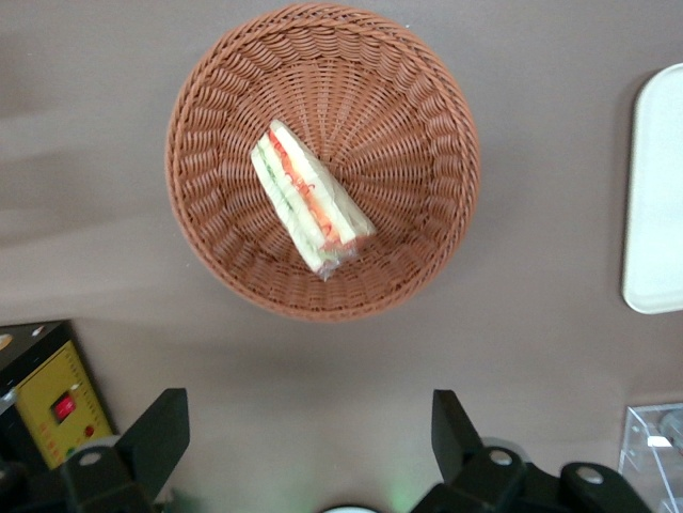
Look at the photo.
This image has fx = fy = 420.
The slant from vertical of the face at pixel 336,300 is 35°.
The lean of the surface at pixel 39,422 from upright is 0°.
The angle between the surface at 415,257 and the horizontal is 60°.
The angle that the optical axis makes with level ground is 68°.
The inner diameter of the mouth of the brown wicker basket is 27.3 centimetres.
